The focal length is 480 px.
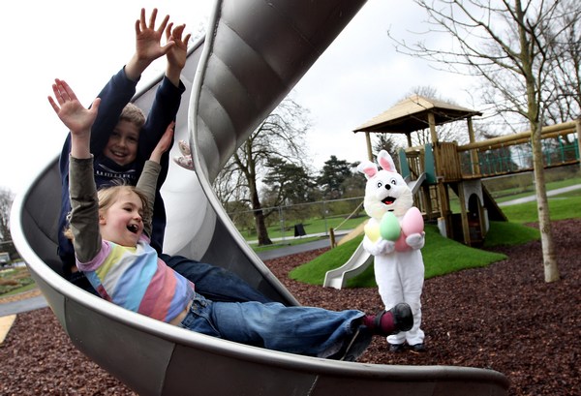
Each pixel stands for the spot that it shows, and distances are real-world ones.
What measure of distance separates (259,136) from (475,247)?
9759mm

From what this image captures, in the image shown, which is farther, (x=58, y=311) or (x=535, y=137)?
(x=535, y=137)

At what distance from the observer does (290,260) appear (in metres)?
13.3

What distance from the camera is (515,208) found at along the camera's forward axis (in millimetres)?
22984

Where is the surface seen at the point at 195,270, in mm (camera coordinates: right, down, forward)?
(-472, 359, 2369)

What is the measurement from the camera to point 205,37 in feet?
10.6

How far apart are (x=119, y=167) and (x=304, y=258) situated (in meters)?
10.9

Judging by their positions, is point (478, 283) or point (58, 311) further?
point (478, 283)

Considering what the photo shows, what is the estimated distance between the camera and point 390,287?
4.71 metres

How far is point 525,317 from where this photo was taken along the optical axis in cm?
509

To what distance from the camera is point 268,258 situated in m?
14.9

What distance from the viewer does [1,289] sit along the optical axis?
14328mm

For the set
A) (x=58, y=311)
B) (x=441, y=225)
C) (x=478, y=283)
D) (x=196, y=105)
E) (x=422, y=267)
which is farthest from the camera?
(x=441, y=225)

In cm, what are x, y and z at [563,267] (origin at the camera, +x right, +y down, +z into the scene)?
(421, 108, 740)

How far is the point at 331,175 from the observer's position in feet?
138

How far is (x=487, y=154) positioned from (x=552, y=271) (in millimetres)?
5382

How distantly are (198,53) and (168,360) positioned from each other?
2477 mm

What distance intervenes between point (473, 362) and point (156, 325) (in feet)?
11.0

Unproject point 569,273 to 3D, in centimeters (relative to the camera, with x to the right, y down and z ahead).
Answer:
(400, 108, 686)

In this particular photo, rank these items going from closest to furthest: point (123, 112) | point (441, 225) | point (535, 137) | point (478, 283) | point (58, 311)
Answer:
point (58, 311) < point (123, 112) < point (535, 137) < point (478, 283) < point (441, 225)

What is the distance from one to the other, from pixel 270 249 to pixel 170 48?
15402 millimetres

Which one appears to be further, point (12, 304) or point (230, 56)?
point (12, 304)

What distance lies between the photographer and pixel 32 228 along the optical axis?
2.28 m
